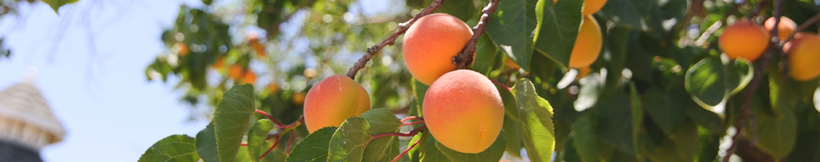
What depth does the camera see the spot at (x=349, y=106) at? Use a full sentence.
The distance between the lens and the spot at (x=349, y=106) is 0.42 m.
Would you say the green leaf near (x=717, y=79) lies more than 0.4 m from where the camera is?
yes
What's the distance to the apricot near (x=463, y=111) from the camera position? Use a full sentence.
The z-distance from the camera to the apricot near (x=463, y=111) is 0.33 m.
